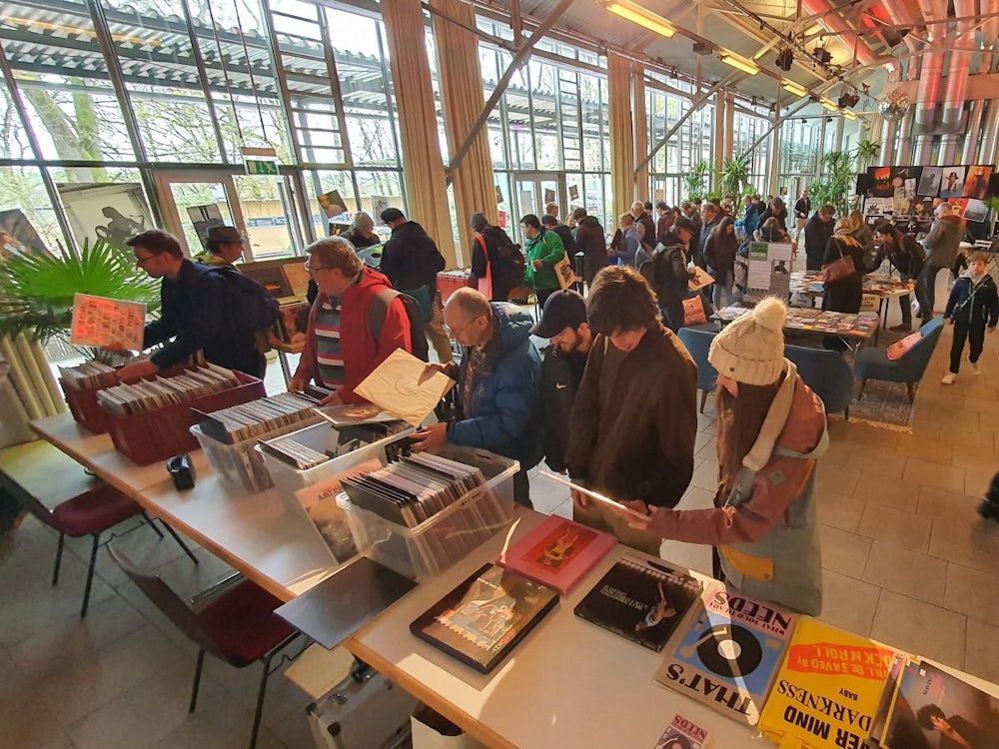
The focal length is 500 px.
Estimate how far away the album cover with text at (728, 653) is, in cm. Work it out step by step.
Edges: (749, 599), (705, 705)
Real size ≈ 23.8 cm
Size in the image = √((749 − 705)² + (705 − 599)²) = 115 px
Distance = focal length × real size / size in the image = 500 × 23.8 / 115 = 103.5 cm
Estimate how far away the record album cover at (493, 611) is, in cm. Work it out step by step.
Edges: (409, 628), (559, 596)
Real size ≈ 35.9 cm
Size in the image = √((559 − 409)² + (628 − 596)²) = 153 px
Distance = focal length × real size / size in the image = 500 × 35.9 / 153 = 117.3 cm
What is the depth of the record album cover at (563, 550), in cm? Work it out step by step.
Edges: (497, 562), (616, 541)
Real size ≈ 32.8 cm
Size in the image = √((616 − 497)² + (562 − 541)²) = 121 px
Distance = focal length × real size / size in the image = 500 × 32.8 / 121 = 135.5 cm
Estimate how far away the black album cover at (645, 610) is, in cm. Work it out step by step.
Edges: (574, 612), (701, 586)
Real size ≈ 31.0 cm
Size in the image = √((701 − 574)² + (612 − 586)²) = 130 px
Distance = focal length × real size / size in the image = 500 × 31.0 / 130 = 119.2 cm
